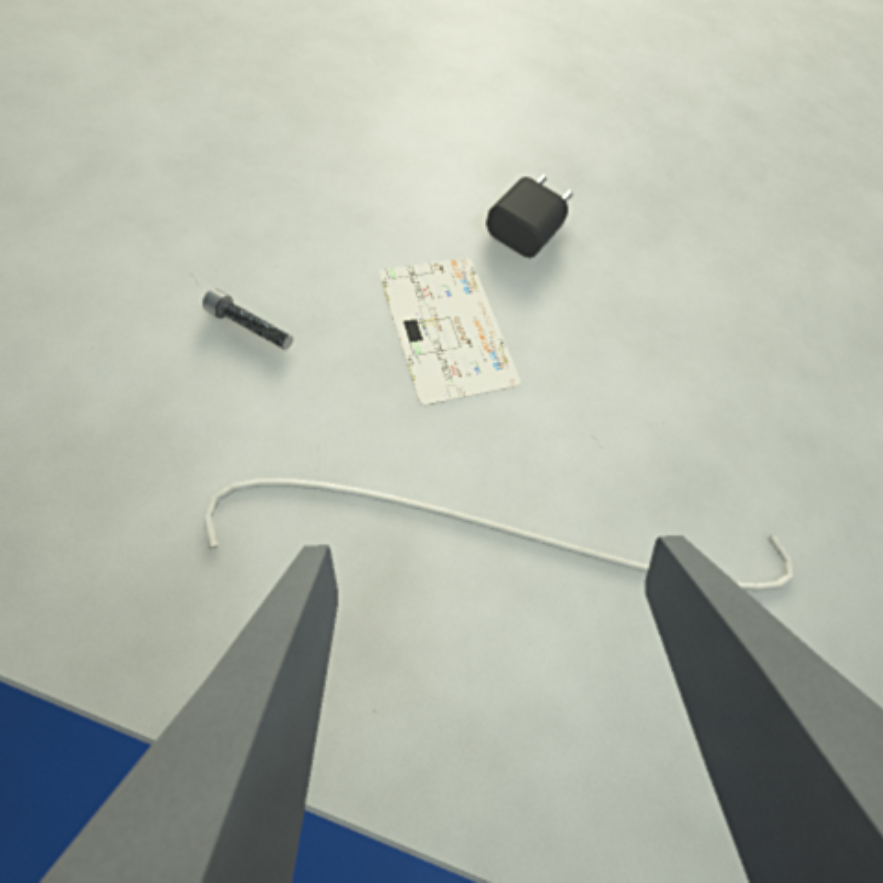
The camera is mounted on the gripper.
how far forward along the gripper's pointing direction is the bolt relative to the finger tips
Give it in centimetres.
15.7
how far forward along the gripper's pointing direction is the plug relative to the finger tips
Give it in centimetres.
21.9
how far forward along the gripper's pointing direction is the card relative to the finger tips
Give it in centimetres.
17.5
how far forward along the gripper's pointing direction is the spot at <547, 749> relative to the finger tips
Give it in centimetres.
2.2
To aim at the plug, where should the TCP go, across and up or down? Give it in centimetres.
right: 3.7 / up: 4.6
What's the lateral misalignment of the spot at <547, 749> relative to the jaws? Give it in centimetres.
right: 2.7
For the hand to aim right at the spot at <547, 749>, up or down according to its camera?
down
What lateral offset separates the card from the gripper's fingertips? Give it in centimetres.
left: 0.8
